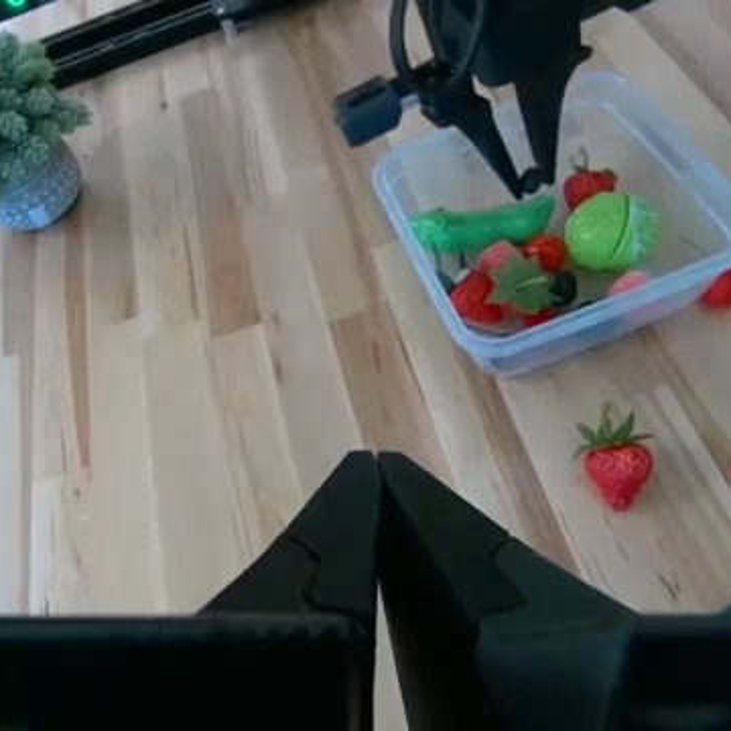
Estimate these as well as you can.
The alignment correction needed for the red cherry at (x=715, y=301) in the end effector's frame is 21.4 centimetres to the right and 3.5 centimetres down.
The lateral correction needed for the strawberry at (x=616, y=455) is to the right.
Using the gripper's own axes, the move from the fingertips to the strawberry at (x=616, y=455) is 13.7 centimetres to the right, 9.8 centimetres down and 20.3 centimetres forward.
